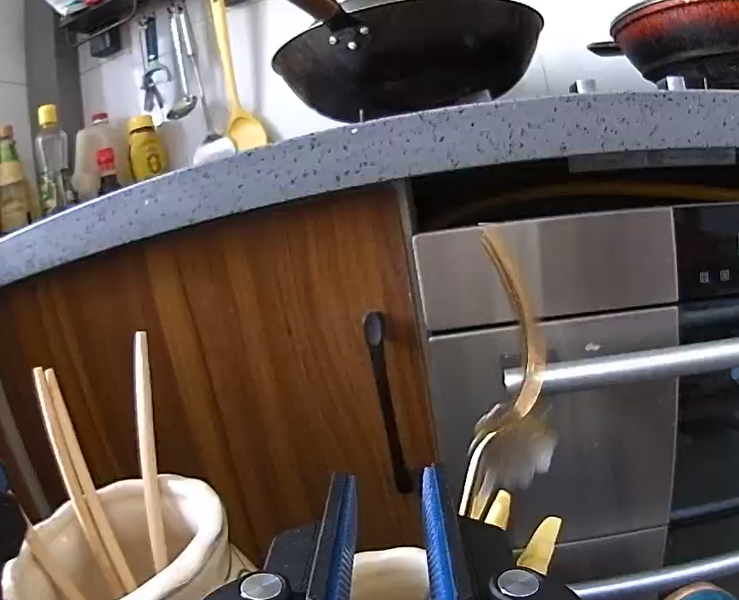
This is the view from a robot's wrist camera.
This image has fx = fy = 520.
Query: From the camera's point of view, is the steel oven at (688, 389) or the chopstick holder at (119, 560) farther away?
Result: That's the steel oven.
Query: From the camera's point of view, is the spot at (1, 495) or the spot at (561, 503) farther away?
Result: That's the spot at (561, 503).
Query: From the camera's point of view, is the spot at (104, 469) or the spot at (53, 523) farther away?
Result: That's the spot at (104, 469).
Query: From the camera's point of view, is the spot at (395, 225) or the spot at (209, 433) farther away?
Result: That's the spot at (209, 433).
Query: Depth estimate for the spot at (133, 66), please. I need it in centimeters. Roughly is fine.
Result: The spot at (133, 66) sits about 94 cm away.
